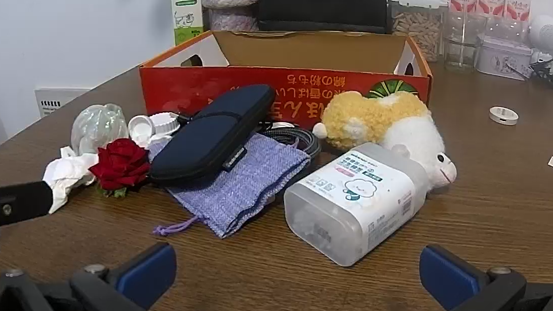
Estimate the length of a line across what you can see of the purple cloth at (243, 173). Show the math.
Physical size ≈ 8.9 cm
Edges: (194, 215), (281, 143)
Apparent size = √((281 − 194)² + (215 − 143)²) = 113 px
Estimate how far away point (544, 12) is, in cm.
64.5
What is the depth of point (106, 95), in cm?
54.8
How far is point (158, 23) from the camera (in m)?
0.914
